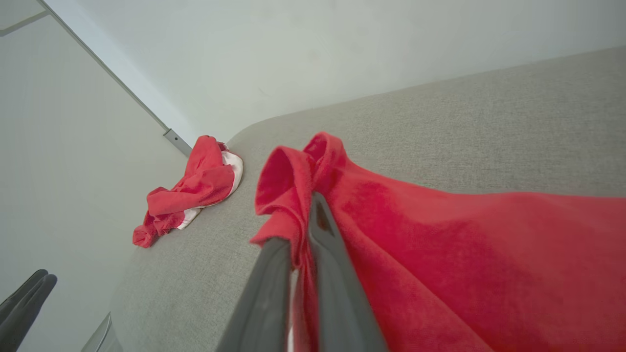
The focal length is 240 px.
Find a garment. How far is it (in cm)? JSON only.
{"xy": [207, 184], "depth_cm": 35.2}
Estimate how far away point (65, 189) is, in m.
0.771
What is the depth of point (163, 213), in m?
0.376
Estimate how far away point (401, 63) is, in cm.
46.6
